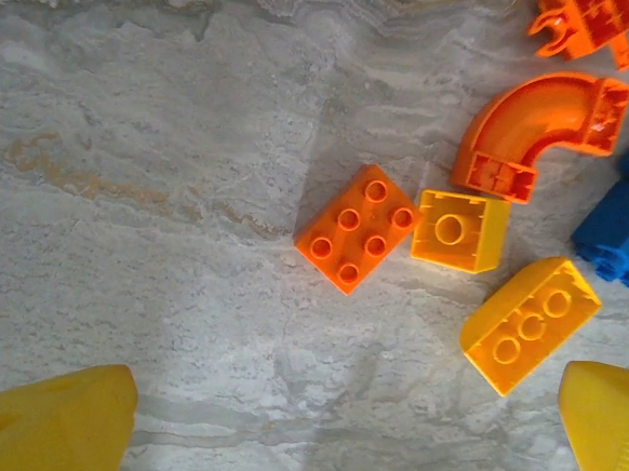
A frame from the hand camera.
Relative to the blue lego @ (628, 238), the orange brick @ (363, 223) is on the left in the image.
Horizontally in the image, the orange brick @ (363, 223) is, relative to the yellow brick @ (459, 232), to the left.
